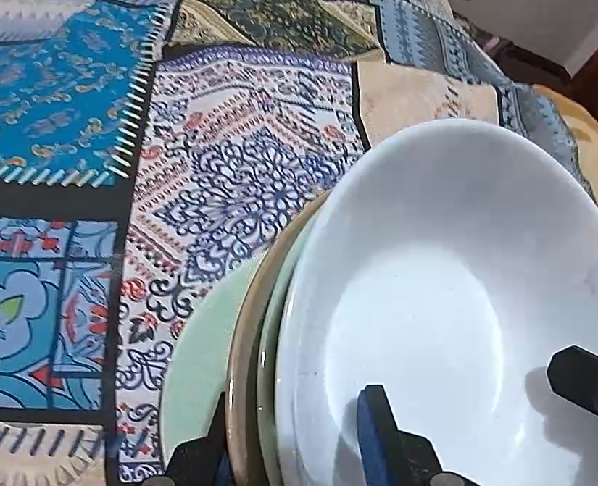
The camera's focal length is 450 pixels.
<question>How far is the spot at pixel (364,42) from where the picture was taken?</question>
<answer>46.8 centimetres.</answer>
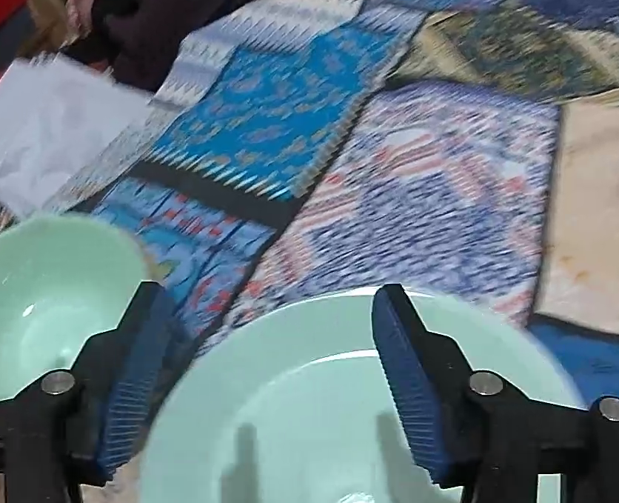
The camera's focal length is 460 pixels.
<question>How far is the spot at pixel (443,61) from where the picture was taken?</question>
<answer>40.2 centimetres.</answer>
